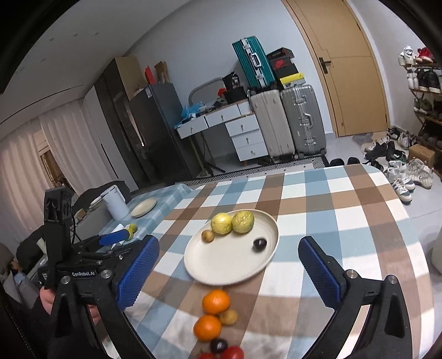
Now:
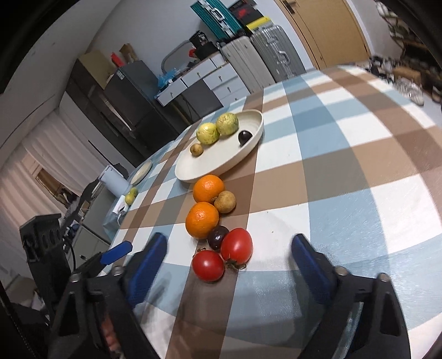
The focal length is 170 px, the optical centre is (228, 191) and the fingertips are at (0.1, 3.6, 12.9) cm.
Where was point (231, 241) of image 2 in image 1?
[230, 354]
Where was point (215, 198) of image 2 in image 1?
[220, 314]
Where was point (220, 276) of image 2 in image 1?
out of view
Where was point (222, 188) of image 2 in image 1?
[228, 305]
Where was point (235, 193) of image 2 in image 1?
[238, 310]
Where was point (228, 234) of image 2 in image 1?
[227, 348]
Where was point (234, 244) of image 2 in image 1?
[232, 356]
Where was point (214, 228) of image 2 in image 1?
[216, 338]
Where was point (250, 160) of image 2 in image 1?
[257, 277]
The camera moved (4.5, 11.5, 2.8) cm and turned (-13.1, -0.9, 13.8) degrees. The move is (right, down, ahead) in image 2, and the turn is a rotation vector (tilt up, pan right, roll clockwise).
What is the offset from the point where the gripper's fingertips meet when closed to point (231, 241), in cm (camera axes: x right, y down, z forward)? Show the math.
Same point in image 1: (230, 354)
Lens distortion: too large to triangulate
Estimated depth ≈ 14.2 cm
Right of the camera ≈ 0.2 cm
Down from the camera ≈ 4.4 cm
From the fingertips = (right, down, depth) − fingertips = (0.2, 4.4, 14.2) − (0.1, 3.6, 12.9) = (0.1, 0.8, 1.3) cm
Between the fingers? maybe
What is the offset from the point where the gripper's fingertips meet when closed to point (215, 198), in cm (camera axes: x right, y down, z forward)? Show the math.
Same point in image 1: (220, 314)
Lens distortion: too large to triangulate
Estimated depth ≈ 20.2 cm
Right of the camera = (x − centre x) × depth / focal length = (215 − 228) × 20.2 / 170 = -1.5 cm
Down from the camera = (y − centre y) × depth / focal length = (198 − 191) × 20.2 / 170 = 0.8 cm
From the fingertips = (right, down, depth) − fingertips = (-1.5, 0.8, 20.2) − (0.1, 3.6, 12.9) = (-1.6, -2.8, 7.3) cm
Between the fingers? no
